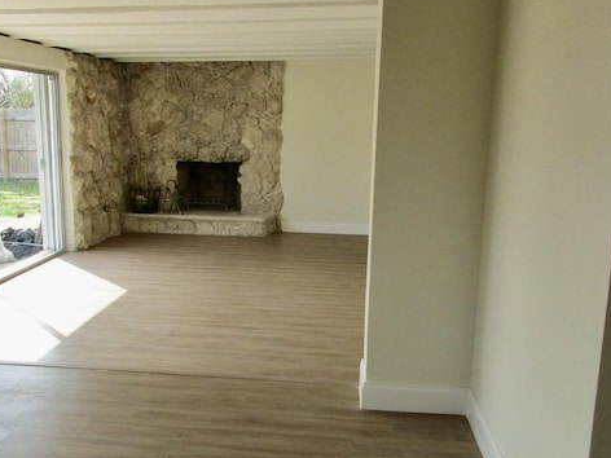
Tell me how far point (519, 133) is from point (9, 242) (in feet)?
17.0

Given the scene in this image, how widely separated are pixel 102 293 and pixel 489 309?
11.6 feet

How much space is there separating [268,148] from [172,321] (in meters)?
4.15

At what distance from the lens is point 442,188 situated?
2.72 meters

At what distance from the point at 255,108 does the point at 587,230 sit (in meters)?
6.61

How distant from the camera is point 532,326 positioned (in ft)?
6.62

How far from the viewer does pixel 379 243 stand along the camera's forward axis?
9.11 ft

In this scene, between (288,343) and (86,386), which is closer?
(86,386)

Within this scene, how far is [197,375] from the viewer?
3.26m

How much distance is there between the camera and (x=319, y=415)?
285cm

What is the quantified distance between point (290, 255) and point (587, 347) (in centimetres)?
507

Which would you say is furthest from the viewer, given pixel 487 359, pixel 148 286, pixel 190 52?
pixel 190 52

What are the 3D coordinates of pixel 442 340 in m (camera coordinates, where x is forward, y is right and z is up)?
(2.85, 0.68, -0.56)

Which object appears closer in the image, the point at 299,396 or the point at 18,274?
the point at 299,396

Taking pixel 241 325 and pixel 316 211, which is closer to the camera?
pixel 241 325

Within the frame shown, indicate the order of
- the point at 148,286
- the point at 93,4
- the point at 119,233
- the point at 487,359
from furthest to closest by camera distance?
the point at 119,233, the point at 148,286, the point at 93,4, the point at 487,359

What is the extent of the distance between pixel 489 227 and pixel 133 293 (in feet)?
11.0

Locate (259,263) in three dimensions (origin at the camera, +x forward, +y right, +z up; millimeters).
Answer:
(6134, -511, -380)

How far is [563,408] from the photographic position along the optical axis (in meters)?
1.70

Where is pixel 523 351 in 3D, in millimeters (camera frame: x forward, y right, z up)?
(2103, 802, -452)

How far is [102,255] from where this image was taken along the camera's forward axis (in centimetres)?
632

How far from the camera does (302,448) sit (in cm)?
255

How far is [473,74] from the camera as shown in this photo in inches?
103
